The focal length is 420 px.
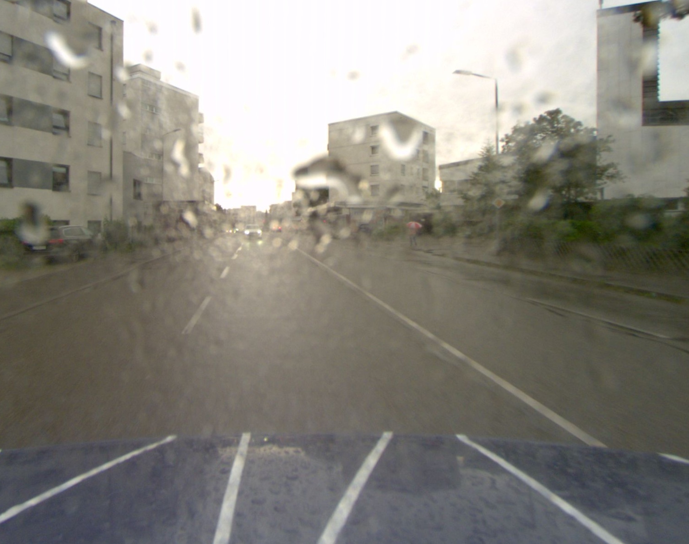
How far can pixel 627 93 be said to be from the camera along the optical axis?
35.6 meters

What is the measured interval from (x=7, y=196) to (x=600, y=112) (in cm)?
4096

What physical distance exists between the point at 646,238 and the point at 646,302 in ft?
23.6

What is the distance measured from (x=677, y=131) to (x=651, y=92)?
3247mm

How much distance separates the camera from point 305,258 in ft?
57.3

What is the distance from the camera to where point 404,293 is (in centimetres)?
1023

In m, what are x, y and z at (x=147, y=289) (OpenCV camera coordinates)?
(-5.04, 0.50, 9.97)

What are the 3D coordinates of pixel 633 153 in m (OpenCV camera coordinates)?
(20.55, -9.06, 36.02)

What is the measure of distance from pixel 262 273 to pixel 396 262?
6.66 meters

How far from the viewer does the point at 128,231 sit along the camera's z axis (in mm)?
20148

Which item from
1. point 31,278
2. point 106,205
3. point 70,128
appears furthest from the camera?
point 106,205

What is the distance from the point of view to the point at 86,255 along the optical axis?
15318 millimetres

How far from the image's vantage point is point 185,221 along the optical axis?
38.5 m

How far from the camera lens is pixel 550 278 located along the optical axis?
47.6ft

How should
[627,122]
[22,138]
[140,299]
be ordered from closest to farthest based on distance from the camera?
[140,299]
[22,138]
[627,122]

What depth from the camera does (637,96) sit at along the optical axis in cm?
3543

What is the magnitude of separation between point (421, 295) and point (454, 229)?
33003 millimetres

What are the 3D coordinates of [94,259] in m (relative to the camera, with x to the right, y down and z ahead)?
(-9.73, -0.37, 14.64)

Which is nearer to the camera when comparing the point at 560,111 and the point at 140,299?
the point at 140,299

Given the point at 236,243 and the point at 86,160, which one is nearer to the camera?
the point at 86,160

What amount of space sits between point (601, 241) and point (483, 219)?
2690 centimetres

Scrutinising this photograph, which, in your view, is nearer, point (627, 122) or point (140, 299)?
point (140, 299)

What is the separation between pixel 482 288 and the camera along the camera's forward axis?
1156 centimetres
